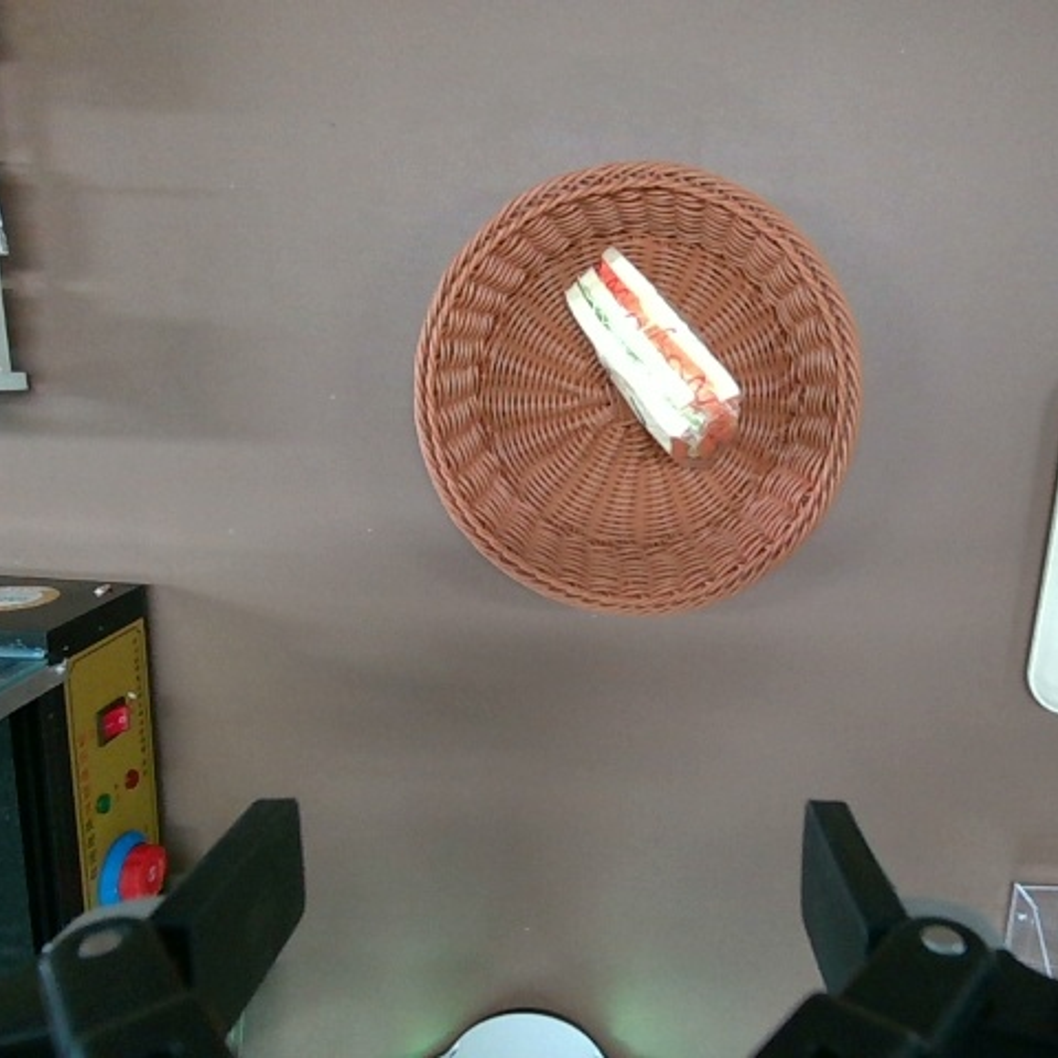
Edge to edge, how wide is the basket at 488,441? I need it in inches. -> Just about 11.5 inches.
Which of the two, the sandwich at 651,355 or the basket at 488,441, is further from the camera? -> The basket is farther.
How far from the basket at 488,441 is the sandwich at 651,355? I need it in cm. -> 15.4 centimetres
